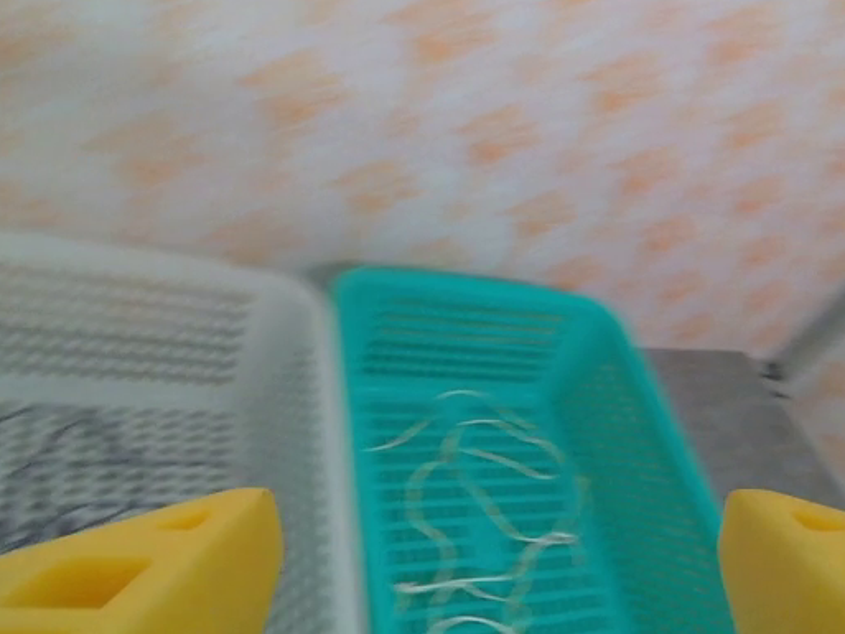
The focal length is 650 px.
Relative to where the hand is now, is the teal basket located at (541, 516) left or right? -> Right
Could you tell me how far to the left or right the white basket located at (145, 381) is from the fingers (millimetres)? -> 240 millimetres to the left
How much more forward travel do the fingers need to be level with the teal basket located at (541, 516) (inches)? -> Approximately 12.3 inches
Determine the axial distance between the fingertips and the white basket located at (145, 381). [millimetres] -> Approximately 290 millimetres
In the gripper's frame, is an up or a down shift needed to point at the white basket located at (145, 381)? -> Down
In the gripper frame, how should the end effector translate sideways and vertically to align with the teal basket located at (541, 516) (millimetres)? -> 34 millimetres to the right, 322 millimetres down
